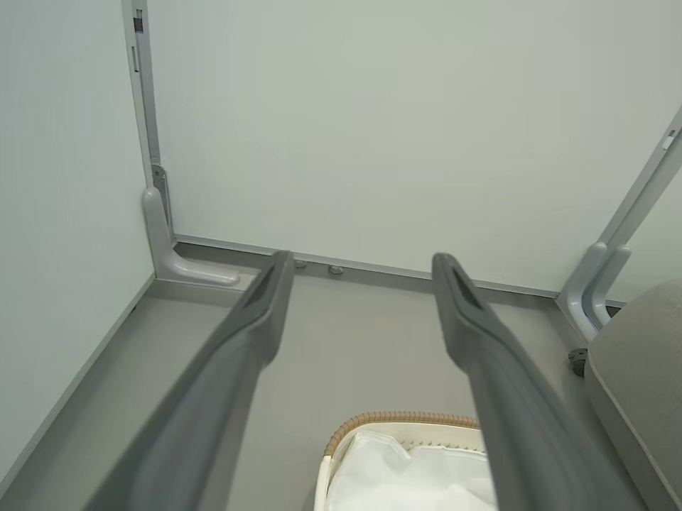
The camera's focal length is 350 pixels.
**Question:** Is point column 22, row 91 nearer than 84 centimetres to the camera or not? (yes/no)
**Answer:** yes

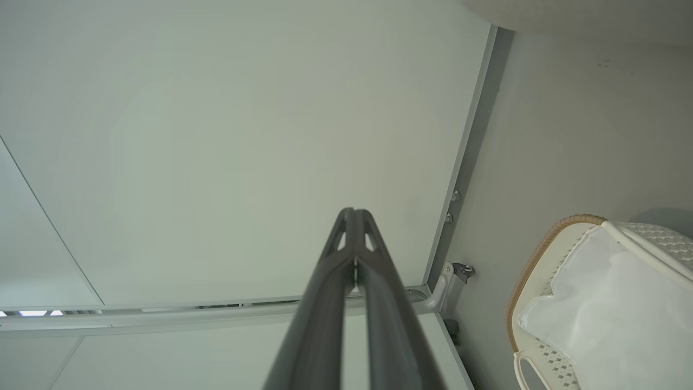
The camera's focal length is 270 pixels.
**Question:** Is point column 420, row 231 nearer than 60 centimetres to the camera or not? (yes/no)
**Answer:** no

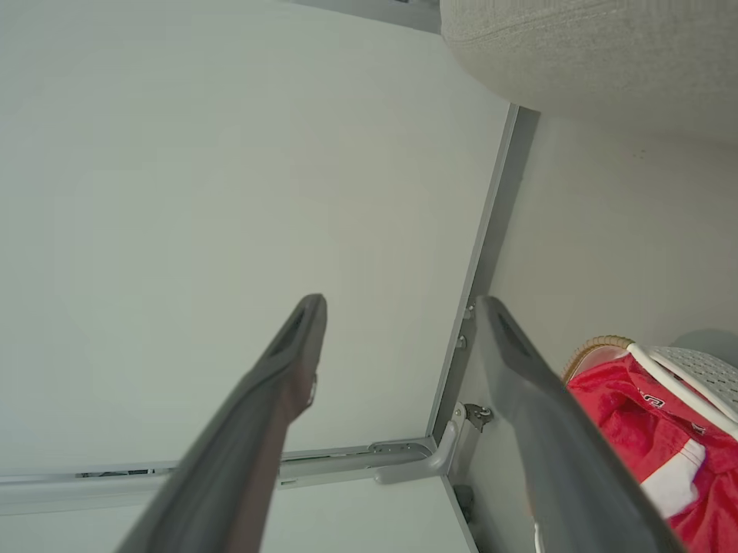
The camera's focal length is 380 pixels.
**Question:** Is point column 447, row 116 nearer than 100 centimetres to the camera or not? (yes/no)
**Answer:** yes

